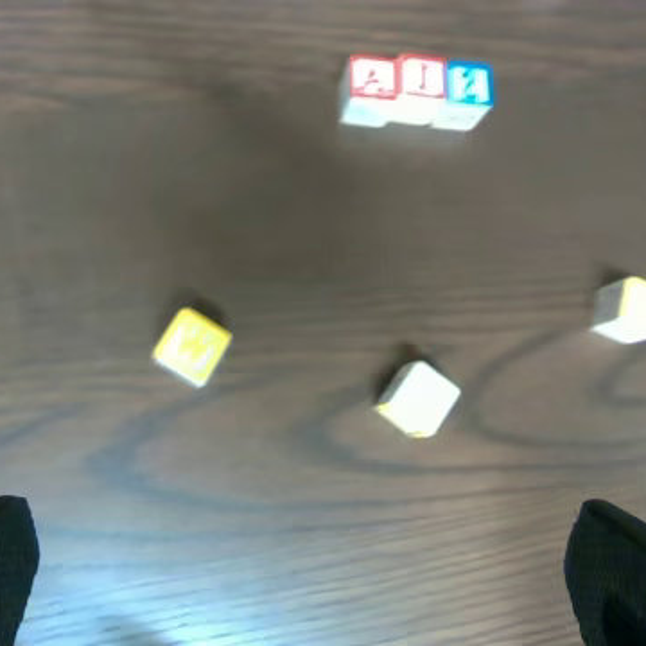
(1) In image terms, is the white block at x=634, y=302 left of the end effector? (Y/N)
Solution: N.
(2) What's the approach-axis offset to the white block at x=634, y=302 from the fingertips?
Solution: The white block at x=634, y=302 lies ahead of the gripper tips, along the gripper axis, by 0.252 m.
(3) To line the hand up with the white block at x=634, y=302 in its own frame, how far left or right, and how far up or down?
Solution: The in-plane displacement from the gripper axis to the white block at x=634, y=302 amounts to 0.205 m right and 0.071 m down.
